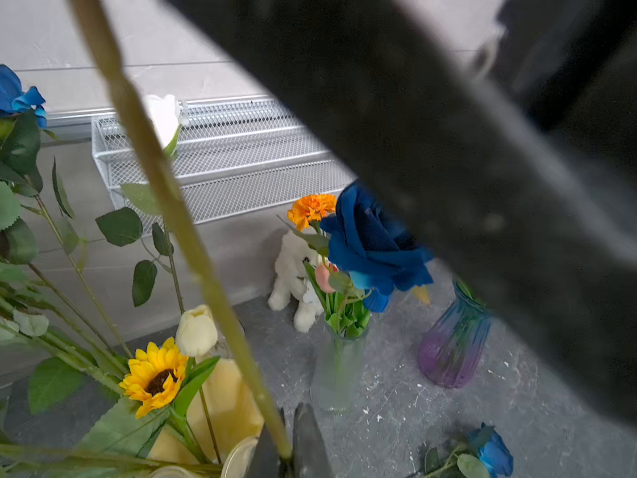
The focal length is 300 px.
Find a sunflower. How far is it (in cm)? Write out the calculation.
Pixel: (158, 367)
Edges: (144, 351), (169, 403)
Apparent size = √((169 − 144)² + (403 − 351)²) = 58 px
Actual size ≈ 6.0 cm
Distance from the camera = focal length × actual size / apparent size = 300 × 6.0 / 58 = 31.0 cm
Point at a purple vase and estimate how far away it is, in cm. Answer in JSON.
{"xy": [453, 343], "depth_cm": 54.4}
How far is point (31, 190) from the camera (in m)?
0.240
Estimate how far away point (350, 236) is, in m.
0.164
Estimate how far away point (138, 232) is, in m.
0.332
